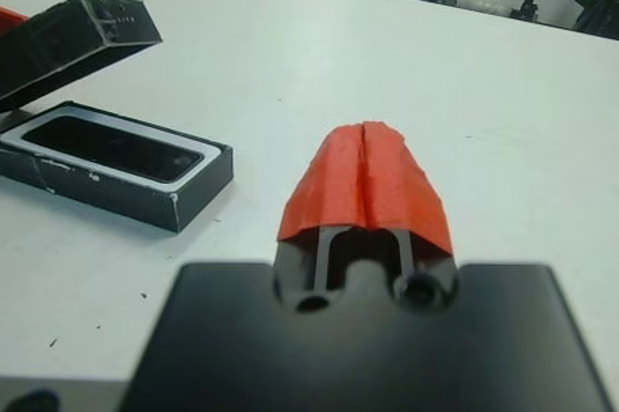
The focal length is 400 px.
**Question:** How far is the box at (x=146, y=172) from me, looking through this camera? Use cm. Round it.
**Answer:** 19 centimetres

